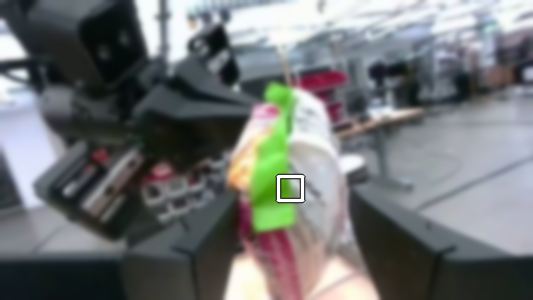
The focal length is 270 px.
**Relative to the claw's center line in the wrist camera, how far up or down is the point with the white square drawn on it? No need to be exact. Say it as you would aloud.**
up by eleven millimetres

